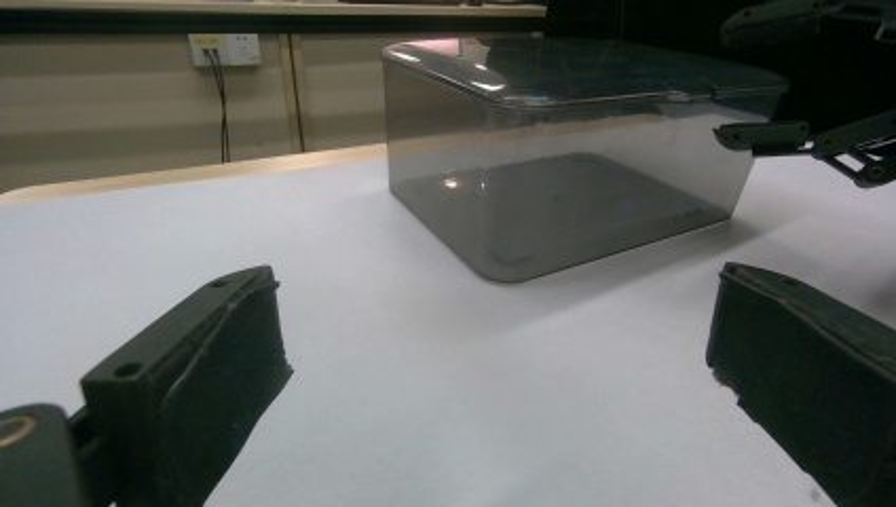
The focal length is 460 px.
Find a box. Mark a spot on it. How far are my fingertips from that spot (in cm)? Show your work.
Where the fingertips would meet: at (487, 284), depth: about 11.4 cm
Box: at (561, 163), depth: about 22.9 cm
Forward = object depth - fingertip depth = 22.9 - 11.4 = 11.5 cm
Right of the fingertips: about 4.6 cm
Down from the fingertips: about -5.3 cm
Straight-line distance = sqrt(forward^2 + right^2 + down^2) = sqrt(11.5^2 + 4.6^2 + (-5.3)^2) = 13.5 cm
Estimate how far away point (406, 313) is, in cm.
23.5
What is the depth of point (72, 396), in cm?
18.1
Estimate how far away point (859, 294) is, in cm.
26.8
